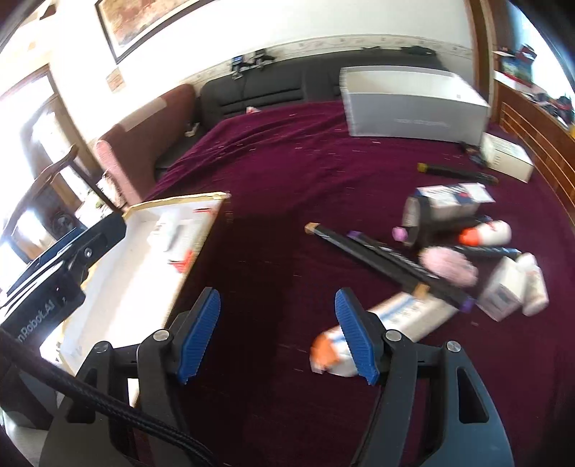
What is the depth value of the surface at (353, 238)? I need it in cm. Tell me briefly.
22.1 cm or so.
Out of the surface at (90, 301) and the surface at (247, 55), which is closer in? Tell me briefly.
I'd say the surface at (90, 301).
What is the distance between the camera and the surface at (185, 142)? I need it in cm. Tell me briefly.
Looks like 134.4 cm.
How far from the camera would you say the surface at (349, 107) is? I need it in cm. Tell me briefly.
32.7 cm, roughly.
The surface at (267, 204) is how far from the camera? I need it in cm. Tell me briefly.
Looks like 31.0 cm.
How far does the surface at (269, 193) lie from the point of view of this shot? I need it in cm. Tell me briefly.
About 32.6 cm.
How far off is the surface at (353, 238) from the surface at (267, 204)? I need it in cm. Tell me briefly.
About 13.7 cm, straight-line.
